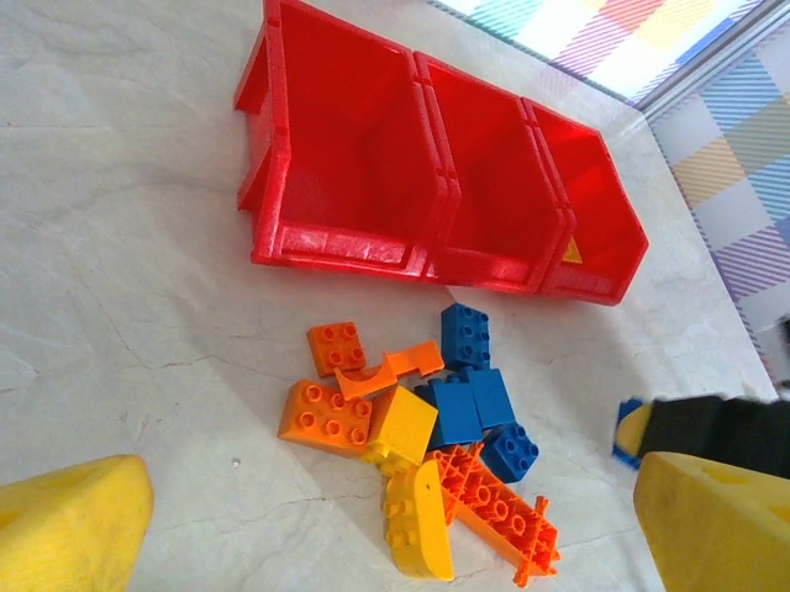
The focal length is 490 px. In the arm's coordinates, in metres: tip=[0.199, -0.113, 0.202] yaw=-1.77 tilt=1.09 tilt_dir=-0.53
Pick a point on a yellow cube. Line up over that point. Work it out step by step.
Yellow cube: at (401, 418)
Going straight down, the gripper lands at: (182, 544)
Offset right in the image: about 0.104 m
Offset up in the image: about 0.069 m
Image right, in the arm's axes = (cos(yaw), sin(yaw)) = (cos(-1.77), sin(-1.77)) = (-0.198, -0.980)
Image up, in the arm's axes = (-sin(yaw), cos(yaw)) = (0.980, -0.198)
Move = offset right * image right + offset up * image up = 0.104 * (-0.198, -0.980) + 0.069 * (0.980, -0.198) = (0.047, -0.116) m
Goal = tip + move = (0.199, -0.113) + (0.047, -0.116) = (0.246, -0.229) m
Length of the move = sqrt(0.047^2 + (-0.116)^2) = 0.125 m
Lined up already (within 0.02 m)? 0.125 >= 0.02, so no
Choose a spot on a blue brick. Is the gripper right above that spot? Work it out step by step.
Blue brick: at (464, 326)
Going straight down, the gripper lands at: (182, 544)
Offset right in the image: about 0.165 m
Offset up in the image: about 0.150 m
Image right, in the arm's axes = (cos(yaw), sin(yaw)) = (cos(-1.77), sin(-1.77)) = (-0.198, -0.980)
Image up, in the arm's axes = (-sin(yaw), cos(yaw)) = (0.980, -0.198)
Move = offset right * image right + offset up * image up = 0.165 * (-0.198, -0.980) + 0.150 * (0.980, -0.198) = (0.114, -0.191) m
Goal = tip + move = (0.199, -0.113) + (0.114, -0.191) = (0.313, -0.304) m
Length of the move = sqrt(0.114^2 + (-0.191)^2) = 0.222 m
Lined up (within 0.02 m)? 0.222 >= 0.02, so no
